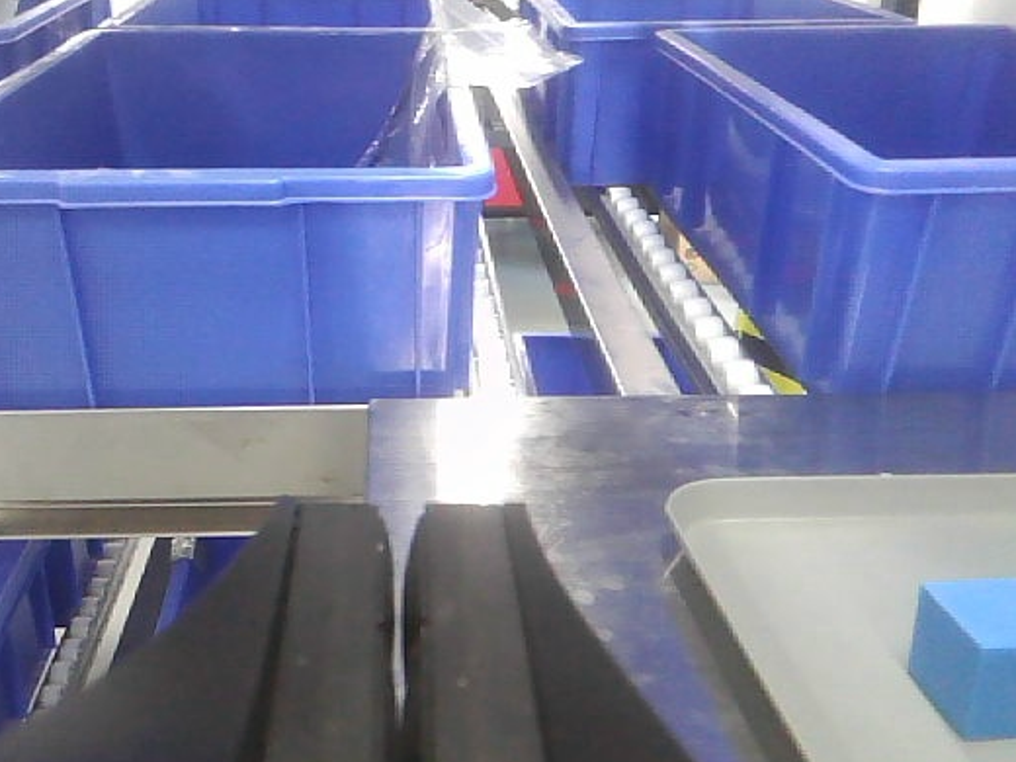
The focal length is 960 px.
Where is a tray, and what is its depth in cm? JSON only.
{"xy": [788, 563], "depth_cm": 39.0}
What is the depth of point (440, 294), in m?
0.567
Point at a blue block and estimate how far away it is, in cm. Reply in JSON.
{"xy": [964, 653], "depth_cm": 29.3}
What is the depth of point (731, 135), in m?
0.753
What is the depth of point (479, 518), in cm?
11.2
